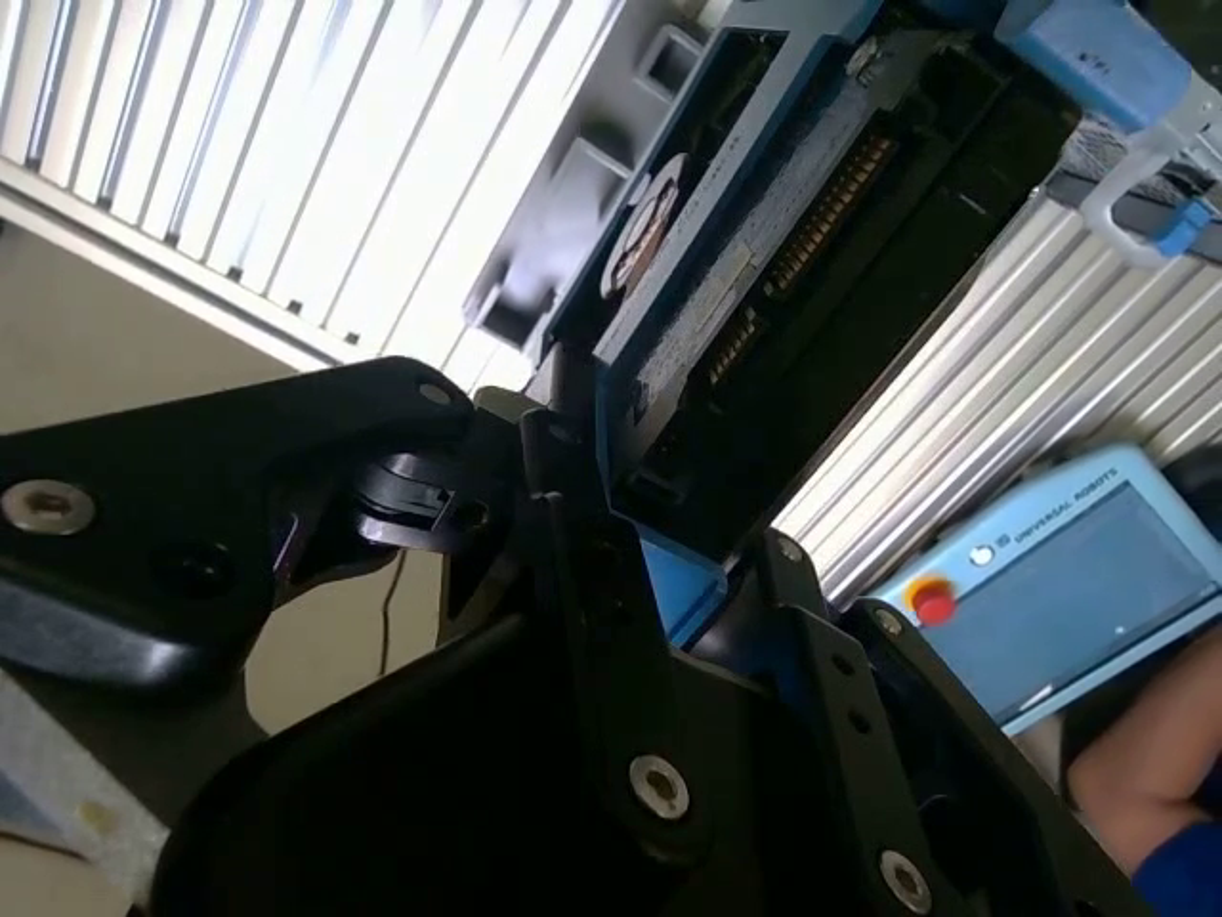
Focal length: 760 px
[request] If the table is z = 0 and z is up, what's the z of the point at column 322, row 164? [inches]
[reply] 0.0 inches.
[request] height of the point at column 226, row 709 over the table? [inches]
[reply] 16.5 inches.
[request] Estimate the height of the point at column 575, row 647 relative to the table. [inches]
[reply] 16.1 inches.
